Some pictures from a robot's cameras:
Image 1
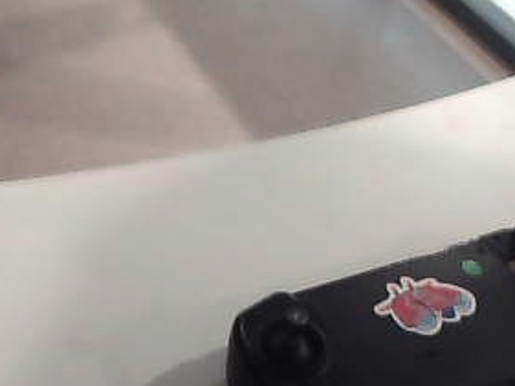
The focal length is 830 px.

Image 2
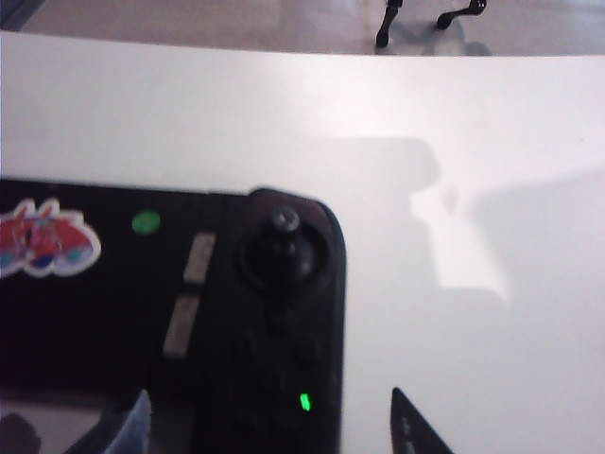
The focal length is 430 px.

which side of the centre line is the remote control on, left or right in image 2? left
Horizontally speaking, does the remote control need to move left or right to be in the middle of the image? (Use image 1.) left
